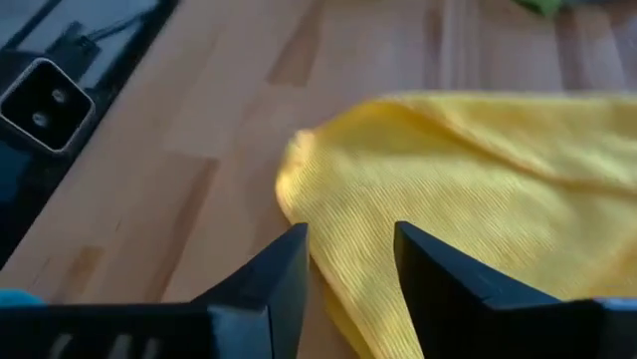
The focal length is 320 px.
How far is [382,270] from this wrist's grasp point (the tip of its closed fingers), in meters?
0.07

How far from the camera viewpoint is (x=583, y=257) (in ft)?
0.55

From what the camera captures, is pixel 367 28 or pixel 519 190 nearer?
pixel 519 190

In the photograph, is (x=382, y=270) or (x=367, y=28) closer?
(x=382, y=270)

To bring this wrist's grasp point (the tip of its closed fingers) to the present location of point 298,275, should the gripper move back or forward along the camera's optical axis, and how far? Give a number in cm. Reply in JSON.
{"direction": "back", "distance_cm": 2.6}

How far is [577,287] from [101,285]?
242 millimetres

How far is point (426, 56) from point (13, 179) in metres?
0.28

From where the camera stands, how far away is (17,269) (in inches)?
6.68

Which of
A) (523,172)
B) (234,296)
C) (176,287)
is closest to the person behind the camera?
(234,296)

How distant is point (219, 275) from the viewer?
0.17m

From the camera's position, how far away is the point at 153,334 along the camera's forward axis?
3.6 cm

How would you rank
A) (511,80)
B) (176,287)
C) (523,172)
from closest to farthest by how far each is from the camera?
(176,287) < (523,172) < (511,80)

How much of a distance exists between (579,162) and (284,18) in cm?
23.3

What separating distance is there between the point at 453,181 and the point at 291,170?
0.316 feet

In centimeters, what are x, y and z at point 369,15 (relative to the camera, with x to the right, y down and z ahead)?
(3.9, -13.4, 26.2)

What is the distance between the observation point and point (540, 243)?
17.3 centimetres

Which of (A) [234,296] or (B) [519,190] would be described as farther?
(B) [519,190]

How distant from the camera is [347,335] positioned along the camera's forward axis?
15.4 centimetres

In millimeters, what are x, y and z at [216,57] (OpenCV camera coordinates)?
(-79, -92, 240)

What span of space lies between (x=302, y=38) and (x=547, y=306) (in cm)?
24.6

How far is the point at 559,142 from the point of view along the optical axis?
20.3 cm

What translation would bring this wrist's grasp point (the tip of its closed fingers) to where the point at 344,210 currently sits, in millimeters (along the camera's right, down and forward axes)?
(2, -1, 73)

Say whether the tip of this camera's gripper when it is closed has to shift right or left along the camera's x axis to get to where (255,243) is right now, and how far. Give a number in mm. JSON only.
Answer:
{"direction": "left", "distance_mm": 46}

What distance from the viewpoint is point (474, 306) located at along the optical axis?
0.195 ft

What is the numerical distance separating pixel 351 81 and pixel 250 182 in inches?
4.04

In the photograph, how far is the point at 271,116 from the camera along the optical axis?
0.21 meters

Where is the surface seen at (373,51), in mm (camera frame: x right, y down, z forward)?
(39, -97, 242)
